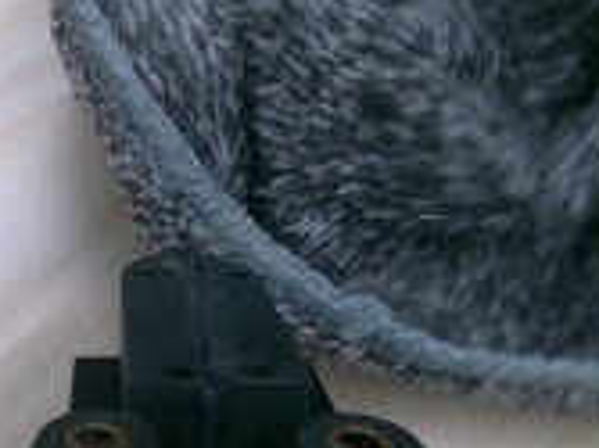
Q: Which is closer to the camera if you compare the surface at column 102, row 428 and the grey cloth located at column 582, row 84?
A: Between the surface at column 102, row 428 and the grey cloth located at column 582, row 84, the one that comes first in depth is the surface at column 102, row 428.
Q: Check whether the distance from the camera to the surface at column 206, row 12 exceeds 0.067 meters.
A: Yes
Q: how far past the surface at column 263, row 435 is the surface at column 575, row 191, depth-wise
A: Along the viewing axis, the surface at column 575, row 191 lies beyond the surface at column 263, row 435 by 0.042 meters.
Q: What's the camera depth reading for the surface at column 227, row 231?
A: The depth of the surface at column 227, row 231 is 0.097 meters.
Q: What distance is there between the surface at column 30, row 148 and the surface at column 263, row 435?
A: As the crow flies, the surface at column 30, row 148 to the surface at column 263, row 435 is 0.076 meters.
